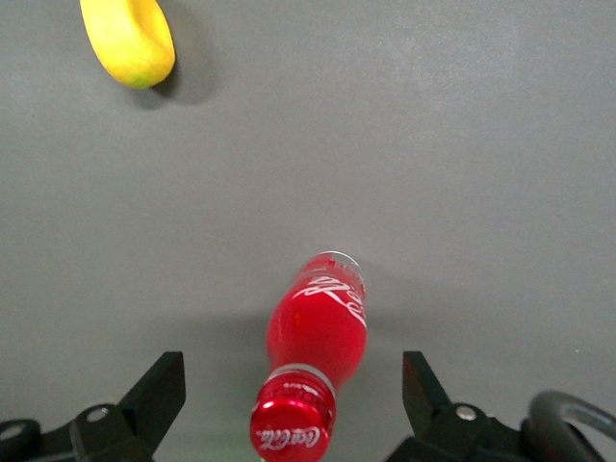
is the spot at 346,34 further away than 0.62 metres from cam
No

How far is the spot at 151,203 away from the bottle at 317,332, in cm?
Approx. 21.0 centimetres

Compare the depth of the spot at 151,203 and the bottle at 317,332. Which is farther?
The spot at 151,203

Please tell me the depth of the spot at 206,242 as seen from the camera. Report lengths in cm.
Approx. 30.5 centimetres

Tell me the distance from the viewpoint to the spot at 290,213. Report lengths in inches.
Approx. 11.6 inches

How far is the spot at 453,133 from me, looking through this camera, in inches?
Approx. 10.9 inches

